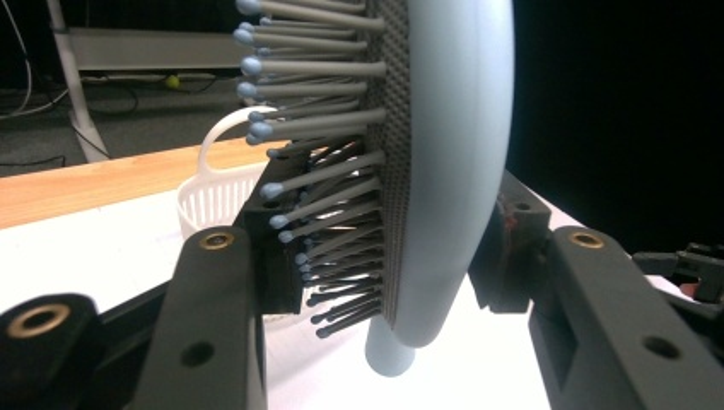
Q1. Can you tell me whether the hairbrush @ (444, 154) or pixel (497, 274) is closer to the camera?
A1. The hairbrush @ (444, 154) is closest.

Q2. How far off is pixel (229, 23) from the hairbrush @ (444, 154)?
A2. About 1.817 m apart.

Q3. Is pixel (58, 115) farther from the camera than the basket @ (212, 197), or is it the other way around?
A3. Pixel (58, 115), I'd say.

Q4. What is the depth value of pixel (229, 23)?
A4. Roughly 1.594 m.

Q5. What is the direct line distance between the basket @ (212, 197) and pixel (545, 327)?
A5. My estimate is 0.262 m.

